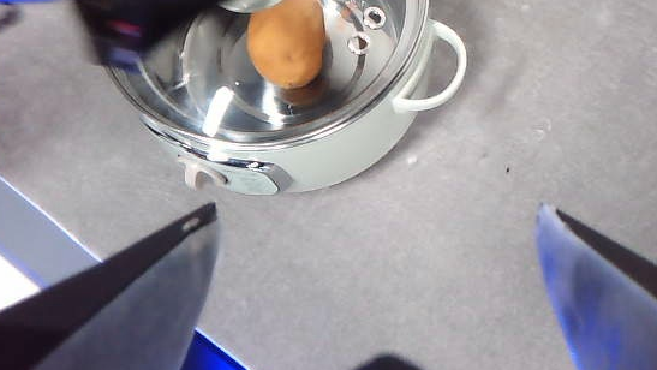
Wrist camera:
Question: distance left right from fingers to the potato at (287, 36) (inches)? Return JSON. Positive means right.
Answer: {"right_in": -2.8}

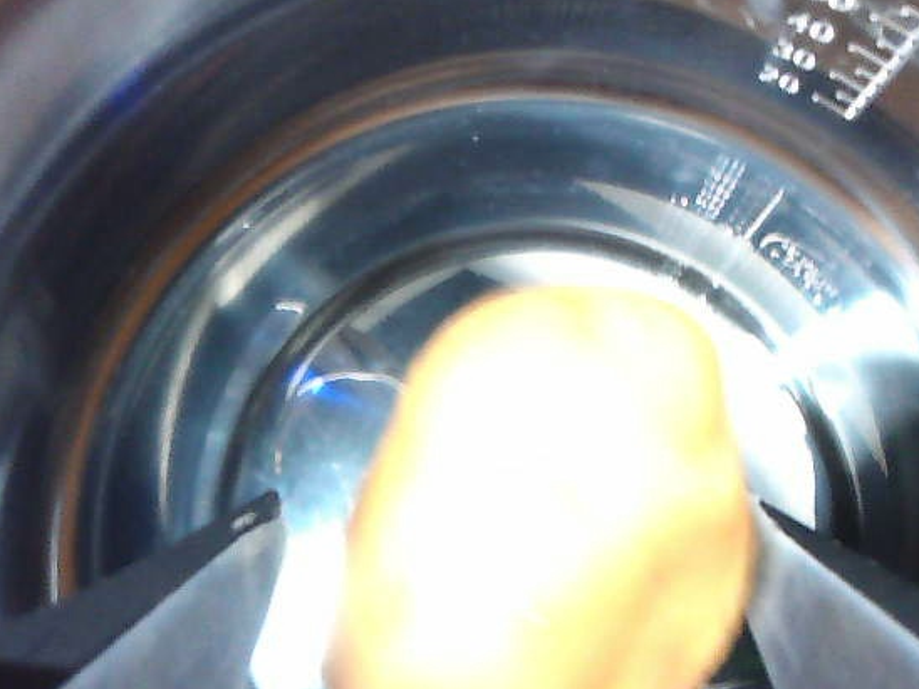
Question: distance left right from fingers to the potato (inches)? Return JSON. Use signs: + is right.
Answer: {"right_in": 0.2}

